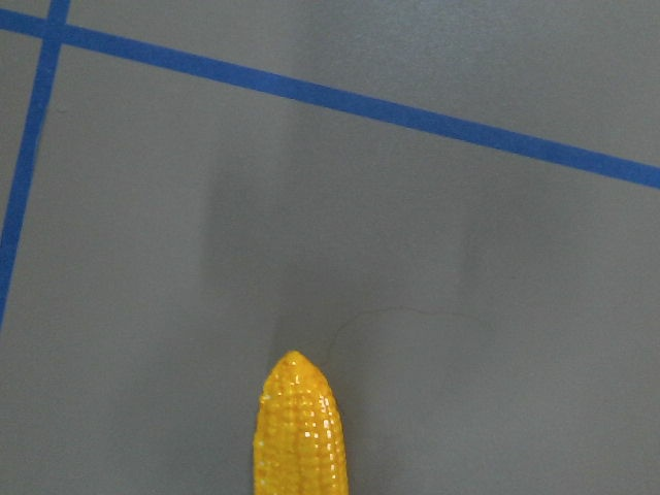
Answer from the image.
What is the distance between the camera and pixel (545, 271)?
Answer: 23.7 cm.
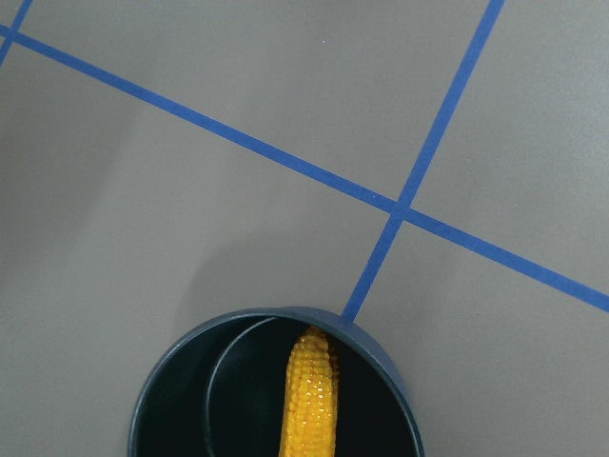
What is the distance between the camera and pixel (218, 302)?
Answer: 34.9 cm.
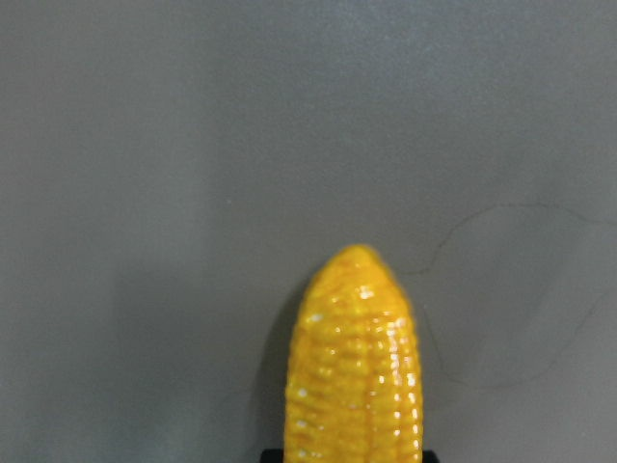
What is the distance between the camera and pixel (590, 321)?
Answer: 15.9 cm.
